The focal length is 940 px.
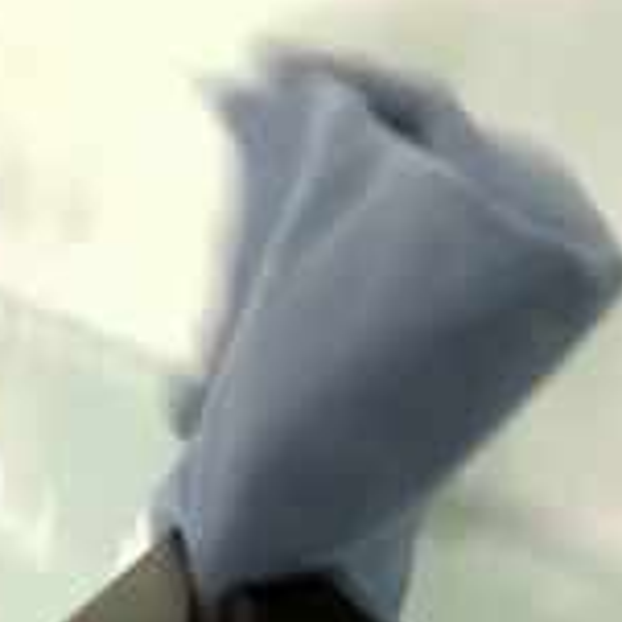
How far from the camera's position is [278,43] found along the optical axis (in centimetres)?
41.4

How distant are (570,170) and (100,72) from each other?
287mm

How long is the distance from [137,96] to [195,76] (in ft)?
0.15

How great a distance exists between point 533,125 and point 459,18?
0.162 ft

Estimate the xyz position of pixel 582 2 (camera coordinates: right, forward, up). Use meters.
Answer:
(0.085, 0.315, 0.097)

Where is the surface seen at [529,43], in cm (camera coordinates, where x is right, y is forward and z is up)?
(7.2, 32.9, 8.9)

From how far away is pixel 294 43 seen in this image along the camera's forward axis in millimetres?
407

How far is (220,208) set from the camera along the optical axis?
443 mm

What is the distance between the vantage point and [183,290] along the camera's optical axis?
0.46 metres

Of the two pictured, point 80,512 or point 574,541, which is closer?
point 574,541

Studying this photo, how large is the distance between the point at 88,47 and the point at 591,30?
0.30 meters

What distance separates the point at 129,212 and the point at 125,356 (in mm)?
77

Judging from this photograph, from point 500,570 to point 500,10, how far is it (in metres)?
0.20

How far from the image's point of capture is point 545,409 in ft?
1.09

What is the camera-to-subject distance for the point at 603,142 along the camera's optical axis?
0.31 metres

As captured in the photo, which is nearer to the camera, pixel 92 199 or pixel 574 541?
pixel 574 541

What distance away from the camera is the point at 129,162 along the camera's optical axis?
49.1 centimetres

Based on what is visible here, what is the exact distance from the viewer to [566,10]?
1.047ft

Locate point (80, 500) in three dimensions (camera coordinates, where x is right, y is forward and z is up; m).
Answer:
(-0.133, 0.533, -0.110)

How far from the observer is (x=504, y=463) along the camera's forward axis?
34.6 cm

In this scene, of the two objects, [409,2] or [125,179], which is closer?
[409,2]
